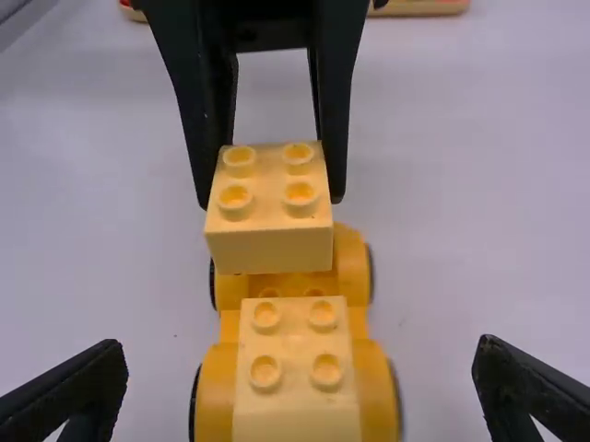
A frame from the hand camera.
1. How far across, left or right, is the yellow block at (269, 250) from the jaws, in mm? Roughly is fine.
8 millimetres left
2. Find how much the yellow block is above or below the end effector axis, per the wrist camera. (in mm) Roughly is fine.
26 millimetres up
3. If we only count the gripper's forward direction, how far is the yellow block from the fingertips, in mm? Roughly is fine.
11 millimetres
